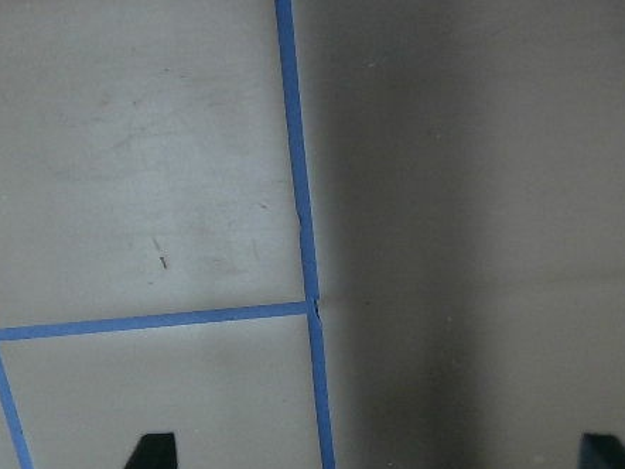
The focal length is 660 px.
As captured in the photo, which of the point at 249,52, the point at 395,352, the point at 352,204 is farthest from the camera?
the point at 395,352

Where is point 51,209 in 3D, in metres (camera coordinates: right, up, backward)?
(-0.180, 0.017, -0.457)

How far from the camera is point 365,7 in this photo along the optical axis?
0.41 meters

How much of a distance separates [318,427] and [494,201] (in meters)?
0.22

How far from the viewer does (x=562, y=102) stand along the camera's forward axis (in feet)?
1.42

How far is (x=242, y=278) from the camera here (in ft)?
1.56

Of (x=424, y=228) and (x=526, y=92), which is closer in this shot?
(x=526, y=92)

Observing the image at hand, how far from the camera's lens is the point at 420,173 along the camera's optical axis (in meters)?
0.45

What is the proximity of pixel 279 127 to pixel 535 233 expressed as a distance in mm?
194

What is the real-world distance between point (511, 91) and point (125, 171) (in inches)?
10.28

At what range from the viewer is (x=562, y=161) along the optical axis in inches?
17.52

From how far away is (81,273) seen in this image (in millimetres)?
475

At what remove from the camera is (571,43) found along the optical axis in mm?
418

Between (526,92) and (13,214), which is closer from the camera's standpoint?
(526,92)

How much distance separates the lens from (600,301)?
48.2 centimetres

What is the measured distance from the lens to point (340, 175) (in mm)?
449

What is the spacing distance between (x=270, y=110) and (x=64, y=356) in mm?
245

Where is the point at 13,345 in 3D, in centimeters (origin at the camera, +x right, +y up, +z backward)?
(-22.4, -8.3, -49.6)

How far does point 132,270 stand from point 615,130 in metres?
0.35

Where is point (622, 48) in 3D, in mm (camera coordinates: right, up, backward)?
(197, 118, -419)

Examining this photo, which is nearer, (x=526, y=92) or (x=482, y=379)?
(x=526, y=92)

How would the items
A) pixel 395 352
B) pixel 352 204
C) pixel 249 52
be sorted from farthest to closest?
pixel 395 352 > pixel 352 204 > pixel 249 52

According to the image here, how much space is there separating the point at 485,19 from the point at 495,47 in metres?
0.02
